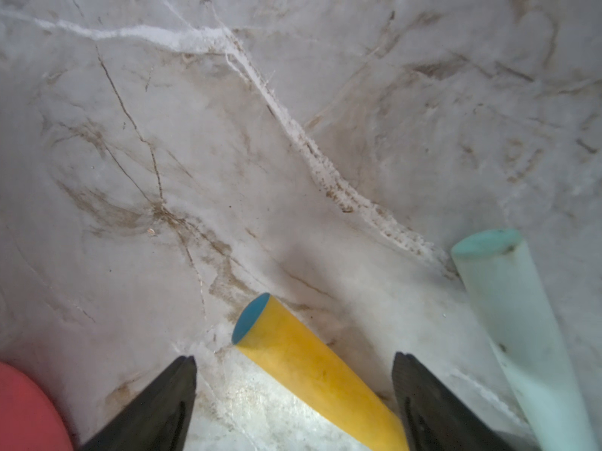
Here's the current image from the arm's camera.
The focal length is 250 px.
Which lies at a shorter distance from the camera: the spot at pixel (478, 85) or the spot at pixel (136, 99)?
the spot at pixel (478, 85)

Which lies at a shorter distance from the camera: the spot at pixel (58, 420) or the spot at pixel (338, 351)?
the spot at pixel (338, 351)

200 millimetres: is the spot at pixel (578, 88) farther than that from the camera? Answer yes or no.
no

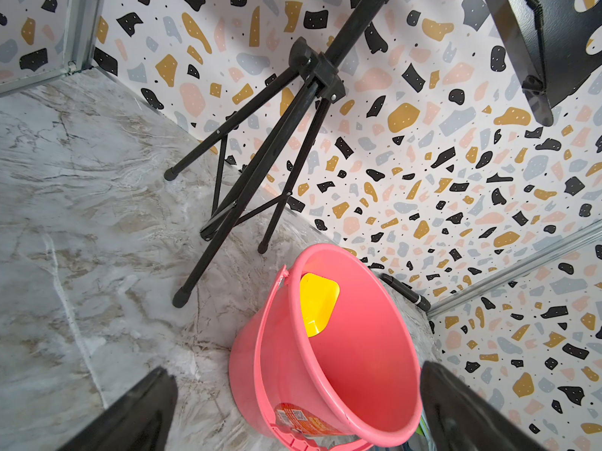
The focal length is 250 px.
Which lies at a shorter distance from the camera: the spot at pixel (75, 315) or the spot at pixel (201, 131)?
the spot at pixel (75, 315)

Which lies at a shorter distance from the camera: the spot at pixel (19, 299) or the spot at pixel (24, 200)?
the spot at pixel (19, 299)

1000 millimetres: is the spot at pixel (338, 120) farther than that from the camera? Answer yes or no.
no

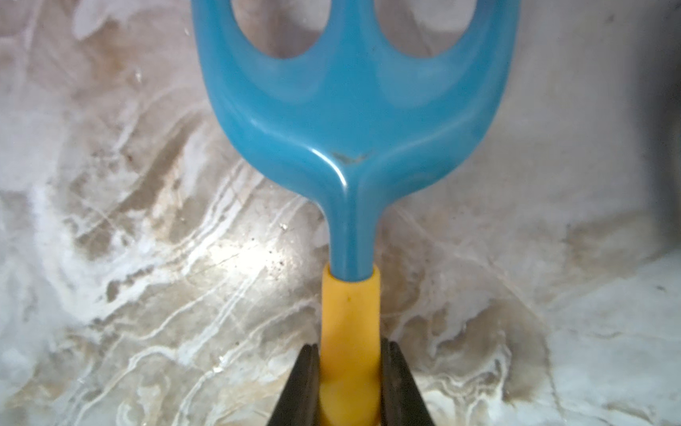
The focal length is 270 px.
Which lies at a shorter distance from the camera: the spot at pixel (232, 387) or the spot at pixel (519, 160)?
the spot at pixel (519, 160)

70 millimetres: is the spot at pixel (662, 374) farther than that from the camera? Answer yes or no.
yes

